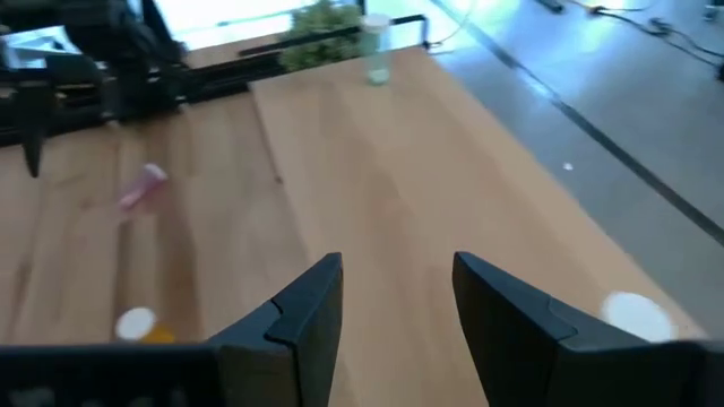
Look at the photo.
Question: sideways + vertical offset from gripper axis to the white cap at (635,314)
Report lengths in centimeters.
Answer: right 10.2 centimeters, down 4.3 centimeters

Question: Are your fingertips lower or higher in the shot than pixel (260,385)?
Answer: higher

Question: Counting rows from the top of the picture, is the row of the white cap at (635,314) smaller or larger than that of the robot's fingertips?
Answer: larger

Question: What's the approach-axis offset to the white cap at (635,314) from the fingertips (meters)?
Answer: 0.033 meters

